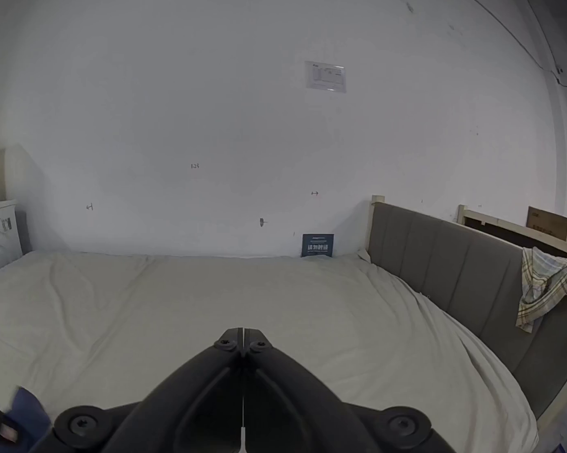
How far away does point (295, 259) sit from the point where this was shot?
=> 1172 mm
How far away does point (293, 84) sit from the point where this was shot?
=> 1061 mm
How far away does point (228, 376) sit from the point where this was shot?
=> 73 mm
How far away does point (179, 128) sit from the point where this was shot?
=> 1005 mm
